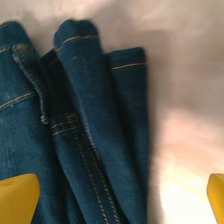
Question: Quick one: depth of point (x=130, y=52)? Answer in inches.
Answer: about 4.9 in

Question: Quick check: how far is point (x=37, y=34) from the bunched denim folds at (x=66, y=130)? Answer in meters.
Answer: about 0.120 m

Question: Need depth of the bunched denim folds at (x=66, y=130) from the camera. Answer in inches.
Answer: about 6.0 in

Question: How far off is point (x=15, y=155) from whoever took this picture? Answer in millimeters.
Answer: about 156 mm

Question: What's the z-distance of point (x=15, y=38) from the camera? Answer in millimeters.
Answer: about 182 mm

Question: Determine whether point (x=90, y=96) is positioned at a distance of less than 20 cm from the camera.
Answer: yes

